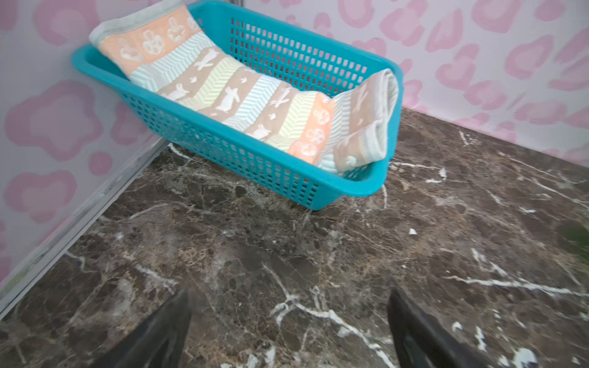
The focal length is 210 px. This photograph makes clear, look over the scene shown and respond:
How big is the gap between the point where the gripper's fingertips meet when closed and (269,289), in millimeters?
136

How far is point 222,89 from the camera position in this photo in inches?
11.29

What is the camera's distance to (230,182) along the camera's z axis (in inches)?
11.23

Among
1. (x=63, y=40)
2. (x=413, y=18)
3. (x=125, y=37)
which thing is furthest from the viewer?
(x=413, y=18)

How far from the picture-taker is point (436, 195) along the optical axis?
0.321 metres

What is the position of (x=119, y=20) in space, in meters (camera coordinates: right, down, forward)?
(-0.193, -0.177, 0.239)

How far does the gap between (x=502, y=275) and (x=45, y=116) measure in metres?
0.562

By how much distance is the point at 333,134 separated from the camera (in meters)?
0.274

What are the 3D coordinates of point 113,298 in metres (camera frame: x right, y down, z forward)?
(-0.164, 0.102, 0.197)

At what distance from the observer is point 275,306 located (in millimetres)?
210

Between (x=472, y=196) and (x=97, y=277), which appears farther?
(x=472, y=196)

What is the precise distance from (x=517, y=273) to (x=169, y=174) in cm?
47.4

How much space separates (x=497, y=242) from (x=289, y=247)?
294mm

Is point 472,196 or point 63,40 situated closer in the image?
point 63,40

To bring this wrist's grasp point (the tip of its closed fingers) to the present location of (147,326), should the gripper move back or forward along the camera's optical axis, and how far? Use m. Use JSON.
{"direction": "back", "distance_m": 0.022}

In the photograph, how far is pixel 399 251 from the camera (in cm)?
26.1

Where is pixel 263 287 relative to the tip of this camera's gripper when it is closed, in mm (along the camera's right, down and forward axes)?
(-23, 52, 125)

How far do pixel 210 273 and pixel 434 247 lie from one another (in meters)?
0.281

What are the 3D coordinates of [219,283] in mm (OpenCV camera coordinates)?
(-69, 98, 215)

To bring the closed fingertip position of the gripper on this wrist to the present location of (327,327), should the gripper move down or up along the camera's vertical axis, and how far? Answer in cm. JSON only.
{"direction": "down", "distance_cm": 8.4}

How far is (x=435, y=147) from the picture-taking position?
1.263 ft

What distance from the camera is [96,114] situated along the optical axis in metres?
0.267

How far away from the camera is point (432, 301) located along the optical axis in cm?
23.3

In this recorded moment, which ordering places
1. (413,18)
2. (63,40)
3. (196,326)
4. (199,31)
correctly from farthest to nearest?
(413,18) > (199,31) > (63,40) > (196,326)

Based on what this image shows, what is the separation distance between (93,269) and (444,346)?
0.284 m

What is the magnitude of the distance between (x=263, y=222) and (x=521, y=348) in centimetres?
30.4
